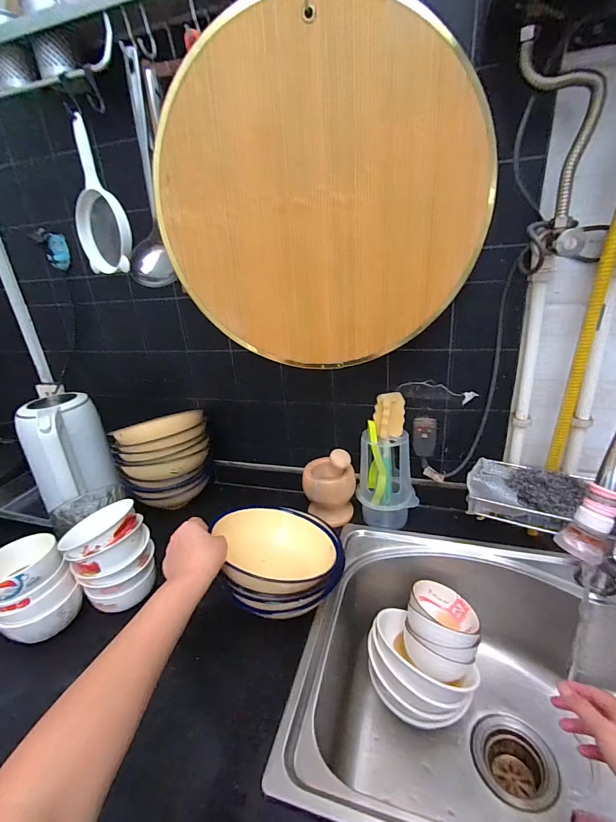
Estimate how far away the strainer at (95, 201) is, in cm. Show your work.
Edge pixels: (72, 113), (117, 273)
Actual size ≈ 26.4 cm
Size in pixels = √((117 − 72)² + (273 − 113)²) = 166 px
Focal length ≈ 370 px
Depth = focal length × actual size ÷ size in pixels = 370 × 26.4 ÷ 166 = 58.8 cm
